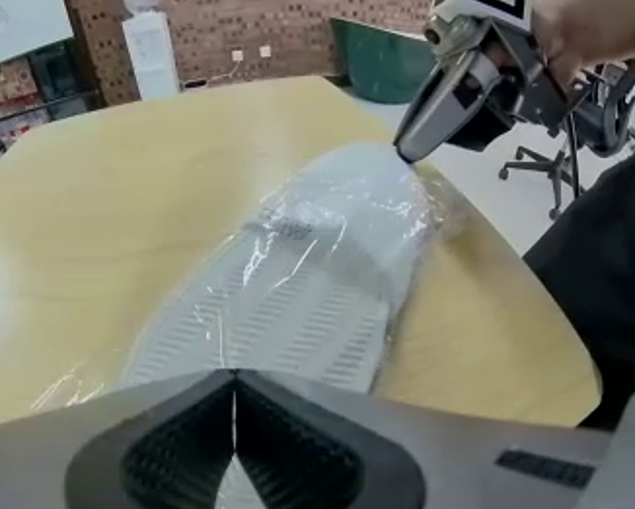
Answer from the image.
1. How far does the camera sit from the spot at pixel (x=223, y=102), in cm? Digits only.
41.5
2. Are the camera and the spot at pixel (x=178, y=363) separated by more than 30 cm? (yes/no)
No
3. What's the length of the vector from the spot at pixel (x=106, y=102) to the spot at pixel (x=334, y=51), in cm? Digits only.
217.0
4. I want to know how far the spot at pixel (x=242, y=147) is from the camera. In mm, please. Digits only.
318
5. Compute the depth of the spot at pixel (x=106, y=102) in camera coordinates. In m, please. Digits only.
1.934
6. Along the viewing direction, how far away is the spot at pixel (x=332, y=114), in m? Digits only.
0.397
